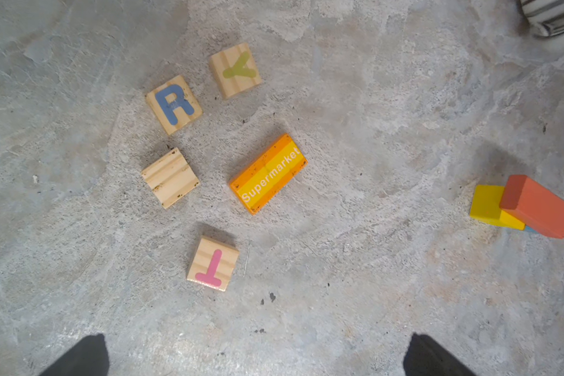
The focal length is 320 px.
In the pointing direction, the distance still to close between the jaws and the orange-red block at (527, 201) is 6.4 in.
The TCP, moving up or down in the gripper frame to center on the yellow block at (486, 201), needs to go 2.8 in down.
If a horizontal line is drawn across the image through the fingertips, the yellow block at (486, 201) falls above it.
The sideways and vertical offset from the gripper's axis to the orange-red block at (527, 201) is 8.9 in right and 2.1 in down.
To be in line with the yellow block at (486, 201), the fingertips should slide 8.4 in right.
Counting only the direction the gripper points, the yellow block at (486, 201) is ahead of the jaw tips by 7.4 in.
